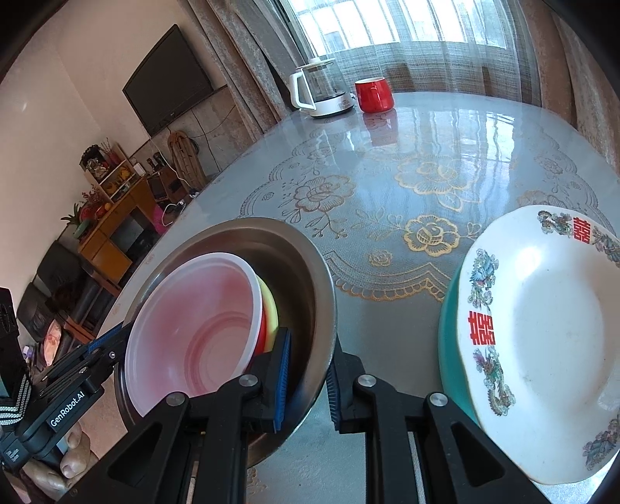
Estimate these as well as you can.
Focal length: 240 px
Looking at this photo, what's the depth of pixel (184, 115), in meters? 1.310 m.
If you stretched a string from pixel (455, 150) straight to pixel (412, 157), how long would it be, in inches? 3.0 in.
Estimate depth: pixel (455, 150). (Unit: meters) 0.275 m.
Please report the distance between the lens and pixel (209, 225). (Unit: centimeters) 37.0 cm.
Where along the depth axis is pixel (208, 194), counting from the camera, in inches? 18.5 in.
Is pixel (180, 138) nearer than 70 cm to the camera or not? Nope.
